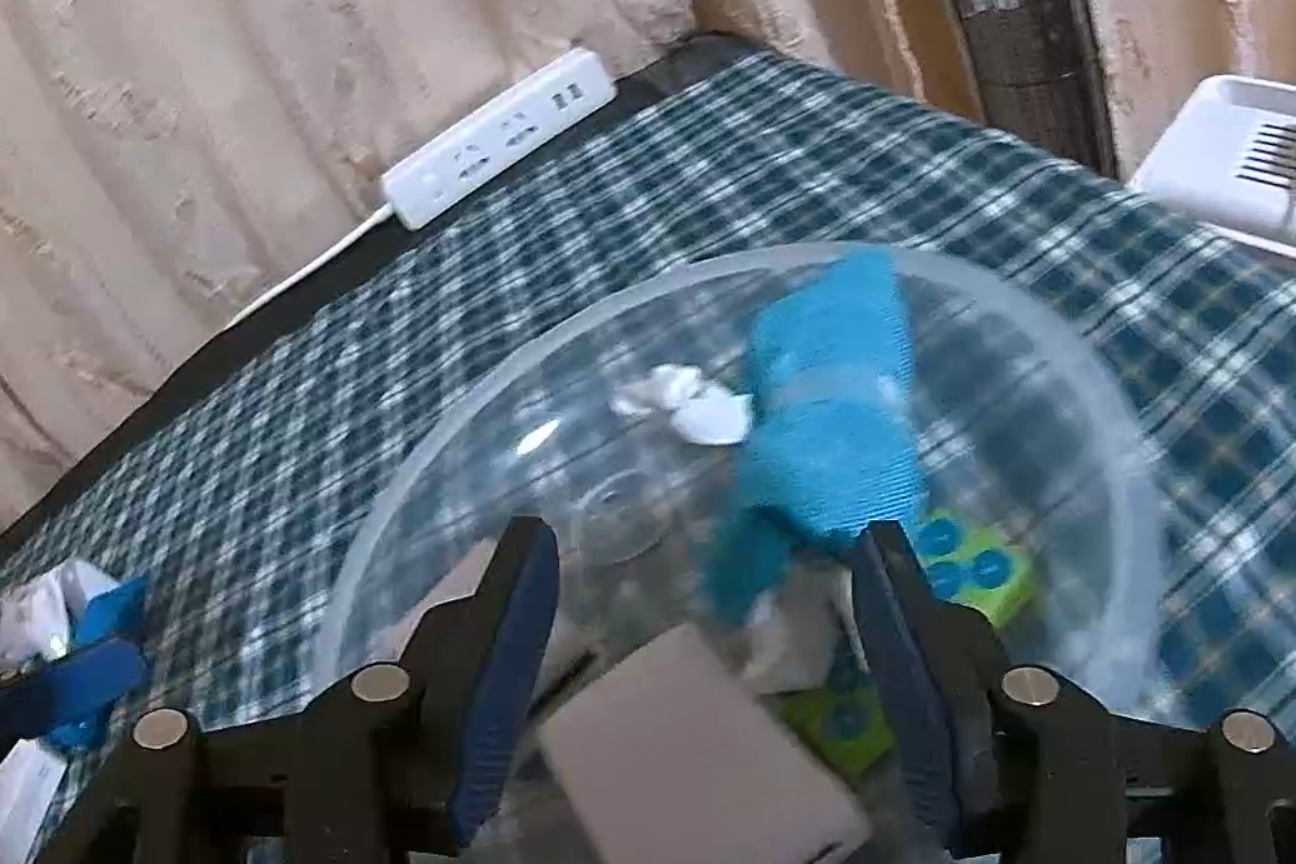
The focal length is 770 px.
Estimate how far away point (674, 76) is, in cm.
54.0
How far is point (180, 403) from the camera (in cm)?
51.9
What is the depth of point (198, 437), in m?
0.455
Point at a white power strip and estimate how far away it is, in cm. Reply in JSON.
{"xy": [569, 88], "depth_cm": 55.0}
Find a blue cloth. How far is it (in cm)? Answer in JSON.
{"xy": [826, 460], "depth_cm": 15.6}
